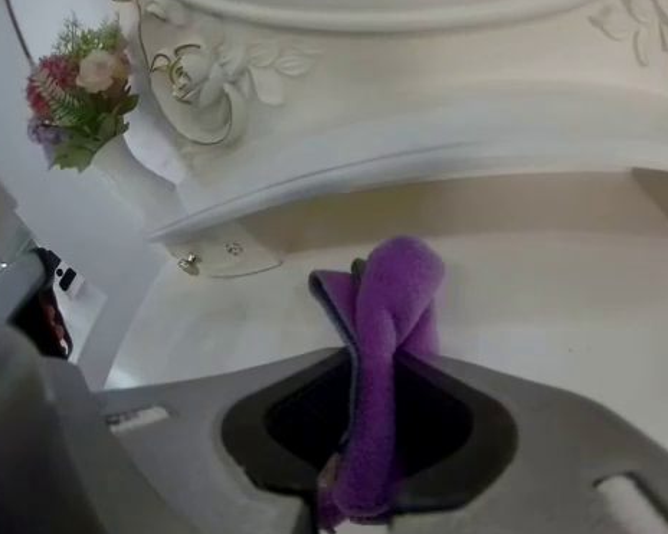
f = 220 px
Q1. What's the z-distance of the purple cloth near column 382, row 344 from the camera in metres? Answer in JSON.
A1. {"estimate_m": 0.10}

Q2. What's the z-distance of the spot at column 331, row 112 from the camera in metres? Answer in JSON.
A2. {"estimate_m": 0.17}

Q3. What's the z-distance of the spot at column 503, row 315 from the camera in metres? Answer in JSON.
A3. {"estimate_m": 0.11}

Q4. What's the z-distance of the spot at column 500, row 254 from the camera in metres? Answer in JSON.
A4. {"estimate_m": 0.13}

